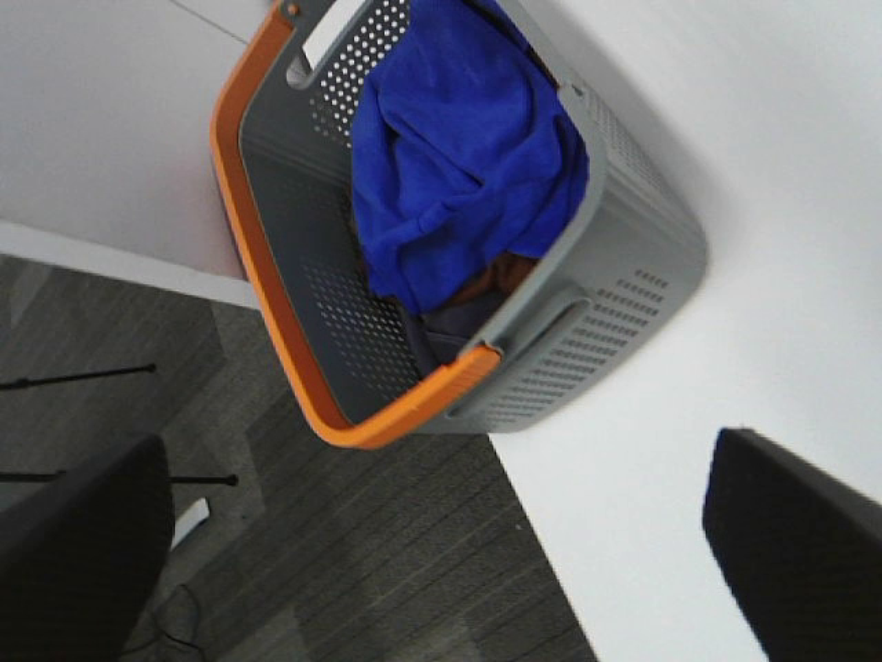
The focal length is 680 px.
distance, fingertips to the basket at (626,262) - 12.0 inches
